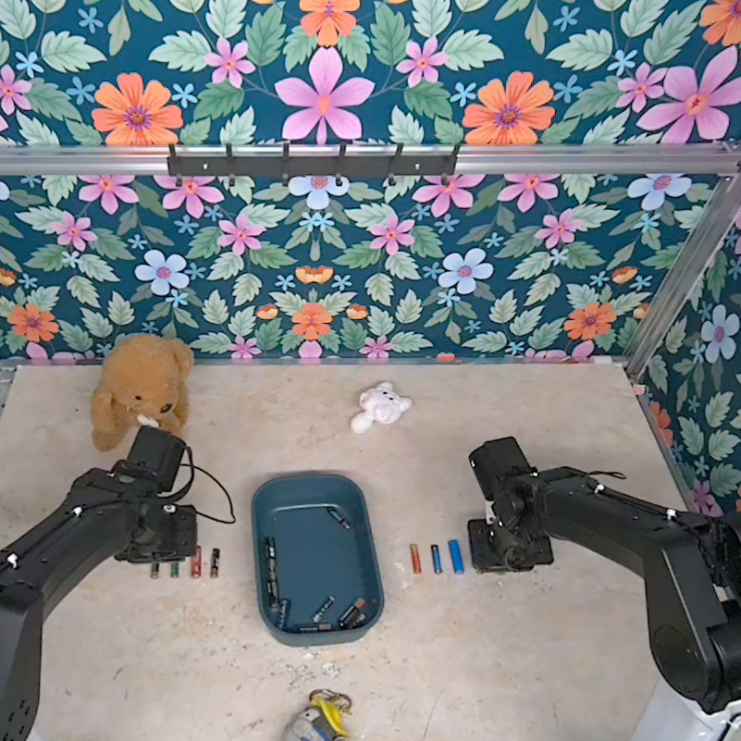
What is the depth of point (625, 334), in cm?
123.3
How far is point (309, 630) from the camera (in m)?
0.903
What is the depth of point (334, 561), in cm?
97.5
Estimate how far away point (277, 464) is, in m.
1.102
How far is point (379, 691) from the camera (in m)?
0.864
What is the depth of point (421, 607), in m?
0.938
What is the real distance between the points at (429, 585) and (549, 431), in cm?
37.3
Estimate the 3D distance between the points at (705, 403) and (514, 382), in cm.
29.5
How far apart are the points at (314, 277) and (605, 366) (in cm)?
56.9
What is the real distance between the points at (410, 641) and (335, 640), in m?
0.101
